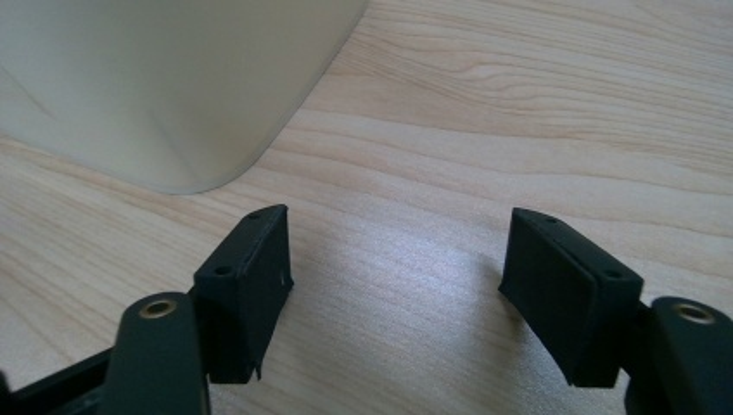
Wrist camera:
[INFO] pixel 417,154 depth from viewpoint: 130 mm.
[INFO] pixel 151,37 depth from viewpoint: 81 mm.
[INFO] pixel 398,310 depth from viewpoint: 103 mm.
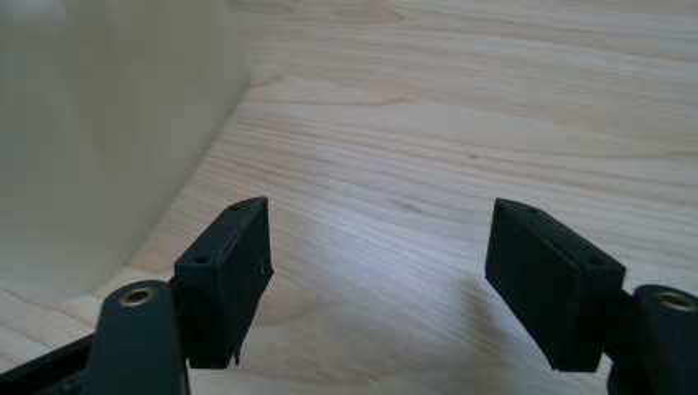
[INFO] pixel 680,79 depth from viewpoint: 152 mm.
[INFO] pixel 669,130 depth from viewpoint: 139 mm.
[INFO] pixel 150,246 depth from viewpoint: 137 mm.
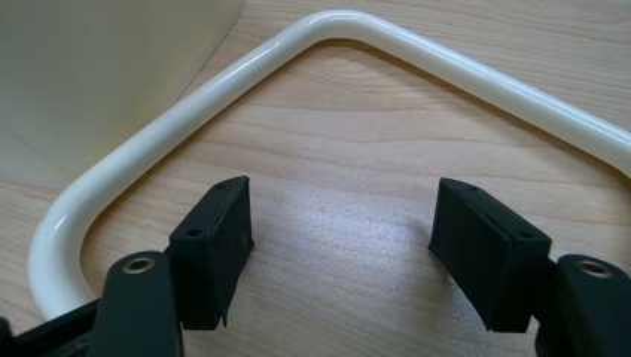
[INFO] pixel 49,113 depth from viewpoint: 94 mm.
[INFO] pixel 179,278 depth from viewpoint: 64 mm.
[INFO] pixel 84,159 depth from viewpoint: 110 mm.
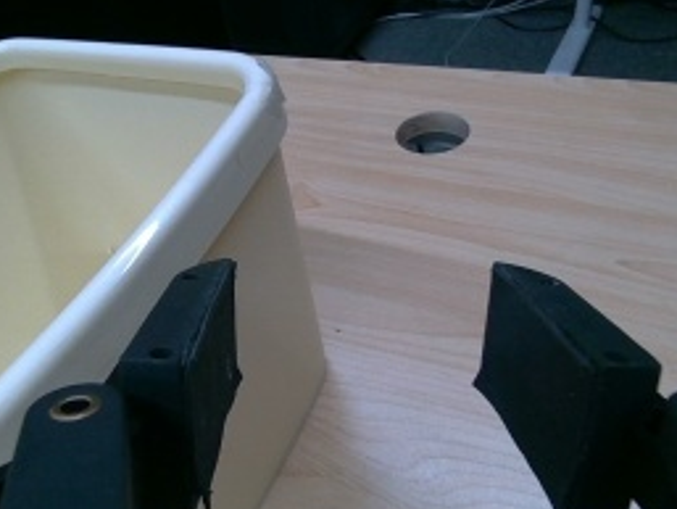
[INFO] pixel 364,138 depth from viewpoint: 409 mm.
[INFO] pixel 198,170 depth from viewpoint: 150 mm.
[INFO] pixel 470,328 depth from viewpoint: 282 mm.
